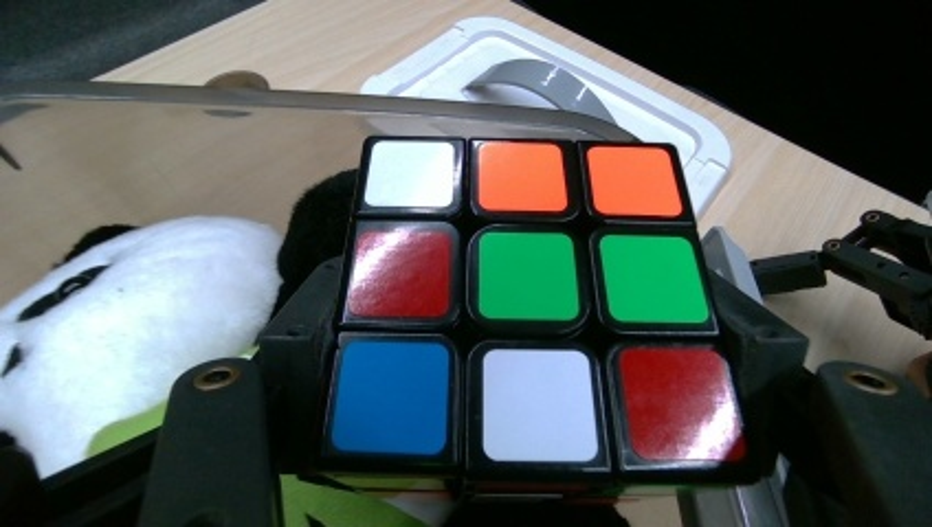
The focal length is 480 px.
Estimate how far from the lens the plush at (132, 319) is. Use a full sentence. The distance from the camera to the plush at (132, 319) comes out to 12.4 cm.
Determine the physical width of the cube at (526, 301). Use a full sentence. Measured across, the cube at (526, 301) comes to 1.7 cm.
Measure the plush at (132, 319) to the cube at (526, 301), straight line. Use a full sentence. The plush at (132, 319) and the cube at (526, 301) sit about 10.8 cm from each other.
